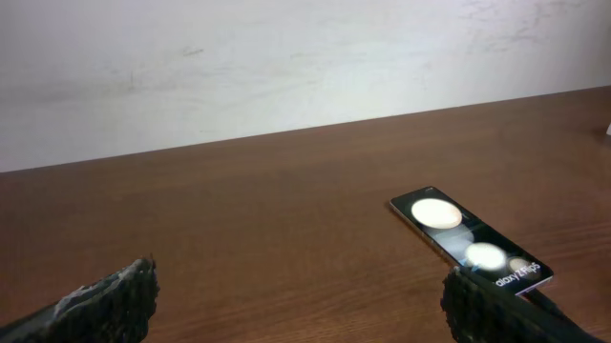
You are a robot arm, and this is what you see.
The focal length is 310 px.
Left or right of the gripper: the phone?
Answer: Right
how far ahead along the gripper direction is the phone
Measure in inches.
Answer: Roughly 7.3 inches
